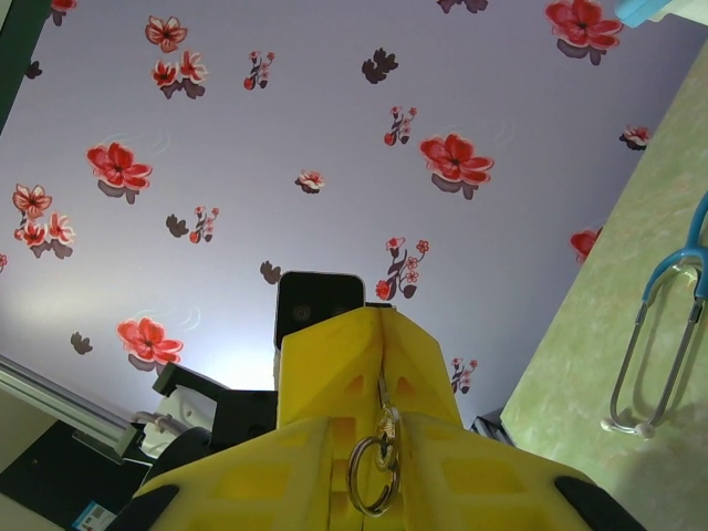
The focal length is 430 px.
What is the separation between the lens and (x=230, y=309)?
2.348 ft

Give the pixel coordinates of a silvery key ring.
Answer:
(374, 477)

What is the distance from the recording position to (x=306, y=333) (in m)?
0.121

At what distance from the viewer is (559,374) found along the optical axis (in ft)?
1.710

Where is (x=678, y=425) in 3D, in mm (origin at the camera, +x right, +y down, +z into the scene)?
(244, 121, 324)

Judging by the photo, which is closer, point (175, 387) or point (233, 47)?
point (175, 387)

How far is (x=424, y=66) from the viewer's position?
0.670m

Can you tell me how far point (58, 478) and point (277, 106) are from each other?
0.776 meters

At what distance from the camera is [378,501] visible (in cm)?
10.9

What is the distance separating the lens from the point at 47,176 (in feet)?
2.392

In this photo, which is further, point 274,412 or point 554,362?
point 554,362

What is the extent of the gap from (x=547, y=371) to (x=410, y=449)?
542 mm

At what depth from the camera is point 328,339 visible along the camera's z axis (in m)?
0.114

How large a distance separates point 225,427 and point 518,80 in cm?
67.8

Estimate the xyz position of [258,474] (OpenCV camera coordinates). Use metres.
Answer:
(-0.017, 0.035, 0.072)

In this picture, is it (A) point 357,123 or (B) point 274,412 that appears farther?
(A) point 357,123

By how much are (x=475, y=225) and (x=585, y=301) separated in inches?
7.98

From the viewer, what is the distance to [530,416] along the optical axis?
0.537 m
